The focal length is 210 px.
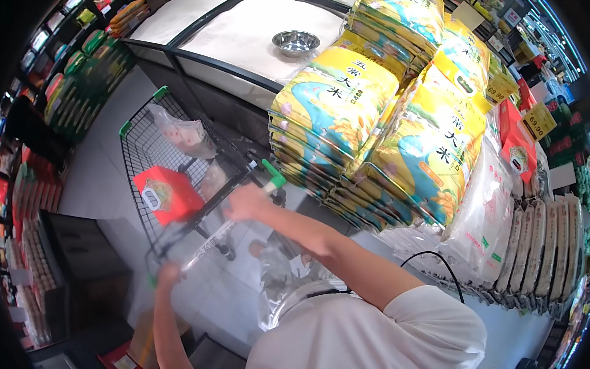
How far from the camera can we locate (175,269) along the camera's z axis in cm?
45.3

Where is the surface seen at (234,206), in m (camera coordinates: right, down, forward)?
(-0.148, 0.053, 0.484)

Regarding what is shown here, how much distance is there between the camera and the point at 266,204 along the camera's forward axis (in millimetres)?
470

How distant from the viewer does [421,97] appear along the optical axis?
1.549 feet

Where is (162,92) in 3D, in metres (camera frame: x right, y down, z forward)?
(-0.725, -0.518, 0.870)

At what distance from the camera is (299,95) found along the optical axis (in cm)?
57.7

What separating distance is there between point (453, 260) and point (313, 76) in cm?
95.7

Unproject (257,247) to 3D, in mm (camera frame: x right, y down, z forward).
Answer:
(-275, 458, 1430)

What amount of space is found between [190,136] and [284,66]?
1.670 feet

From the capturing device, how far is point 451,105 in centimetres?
43.9

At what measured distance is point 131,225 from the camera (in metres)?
1.264

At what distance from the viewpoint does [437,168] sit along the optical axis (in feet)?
1.400

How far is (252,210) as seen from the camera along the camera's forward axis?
472mm

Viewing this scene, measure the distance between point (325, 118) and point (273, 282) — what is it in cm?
60.2

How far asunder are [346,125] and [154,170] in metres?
0.807

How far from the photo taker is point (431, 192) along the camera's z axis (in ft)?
1.444

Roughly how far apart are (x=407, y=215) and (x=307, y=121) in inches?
17.30

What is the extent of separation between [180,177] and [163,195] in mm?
315
